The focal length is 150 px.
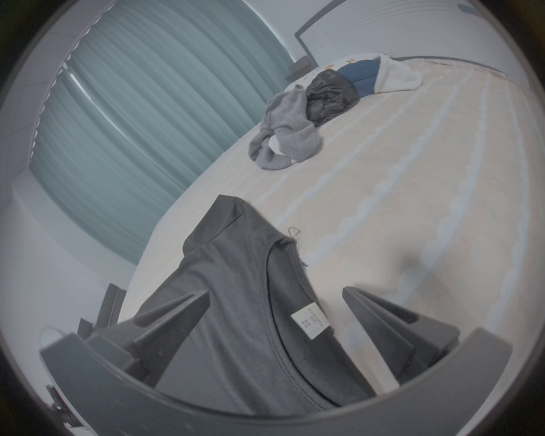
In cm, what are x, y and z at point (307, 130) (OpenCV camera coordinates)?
(6.4, -15.8, 23.8)

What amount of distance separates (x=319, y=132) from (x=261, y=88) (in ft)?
4.401

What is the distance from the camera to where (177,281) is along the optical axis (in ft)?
0.865

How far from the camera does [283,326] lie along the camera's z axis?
0.109 m

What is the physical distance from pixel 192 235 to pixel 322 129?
38.0 cm

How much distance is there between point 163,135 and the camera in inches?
42.65

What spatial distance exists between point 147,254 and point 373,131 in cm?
116.0

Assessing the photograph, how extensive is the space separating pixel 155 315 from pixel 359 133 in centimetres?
32.8

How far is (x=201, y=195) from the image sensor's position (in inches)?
23.28

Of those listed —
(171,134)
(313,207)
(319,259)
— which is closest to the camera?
(319,259)

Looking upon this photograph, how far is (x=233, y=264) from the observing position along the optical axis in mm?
196

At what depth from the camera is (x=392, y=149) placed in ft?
0.503

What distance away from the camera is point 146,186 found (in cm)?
127.8

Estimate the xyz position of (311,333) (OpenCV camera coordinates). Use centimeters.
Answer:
(3.0, 8.7, 9.2)

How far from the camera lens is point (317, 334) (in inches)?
3.56

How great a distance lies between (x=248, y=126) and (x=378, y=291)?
5.057 ft

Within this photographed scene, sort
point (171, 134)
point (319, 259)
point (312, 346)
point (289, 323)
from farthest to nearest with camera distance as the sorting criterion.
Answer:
point (171, 134) → point (319, 259) → point (289, 323) → point (312, 346)

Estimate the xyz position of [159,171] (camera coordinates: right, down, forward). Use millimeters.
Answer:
(-1162, -485, 1248)

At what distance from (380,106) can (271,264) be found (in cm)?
37.9

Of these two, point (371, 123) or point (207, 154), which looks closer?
point (371, 123)

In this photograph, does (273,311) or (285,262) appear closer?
(273,311)

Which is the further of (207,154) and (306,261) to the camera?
(207,154)

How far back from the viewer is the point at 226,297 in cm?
16.8
